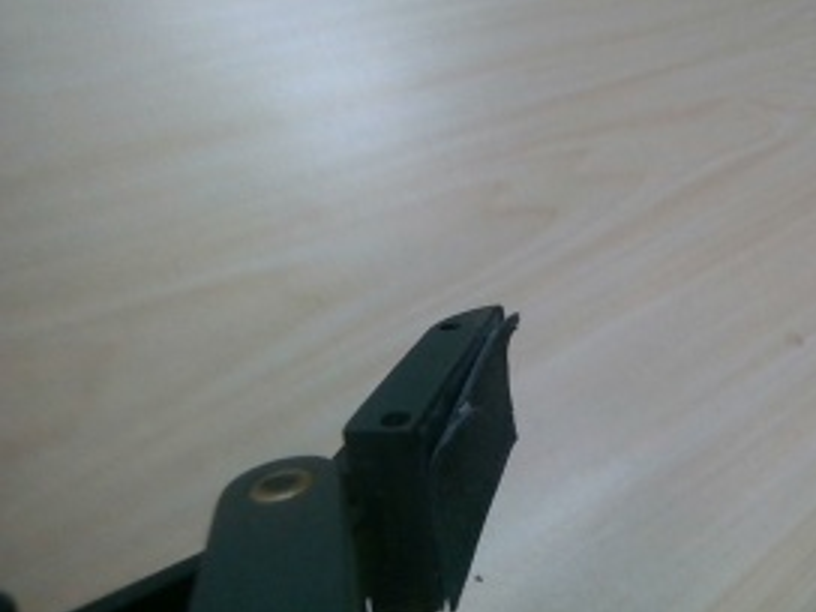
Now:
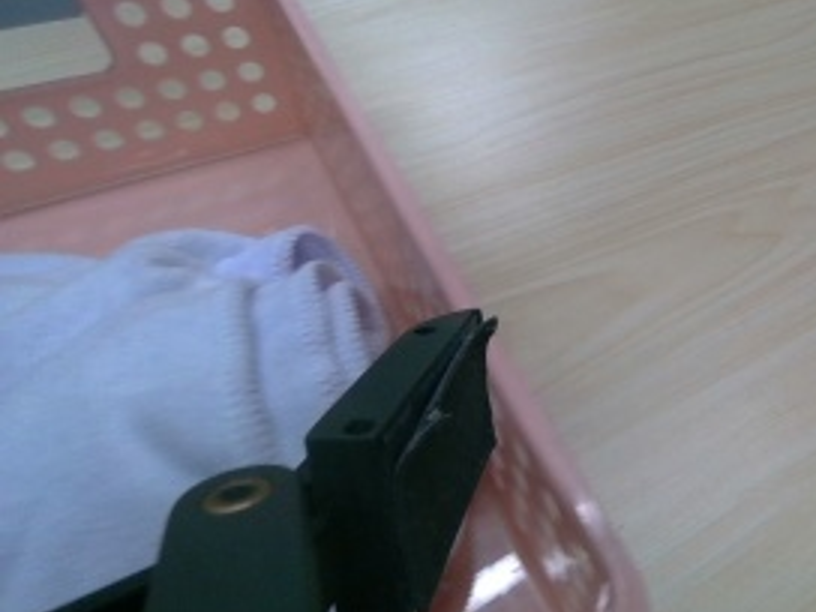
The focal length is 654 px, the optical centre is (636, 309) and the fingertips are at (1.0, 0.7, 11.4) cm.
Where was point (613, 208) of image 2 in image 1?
[332, 179]
